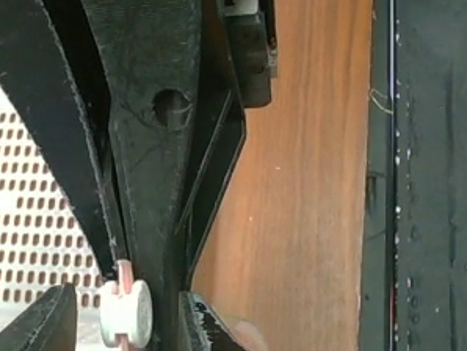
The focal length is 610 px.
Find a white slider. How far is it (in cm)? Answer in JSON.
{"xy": [126, 314], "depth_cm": 14.3}
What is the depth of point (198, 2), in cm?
11.3
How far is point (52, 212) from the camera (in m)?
0.518
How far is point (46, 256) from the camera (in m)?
0.511
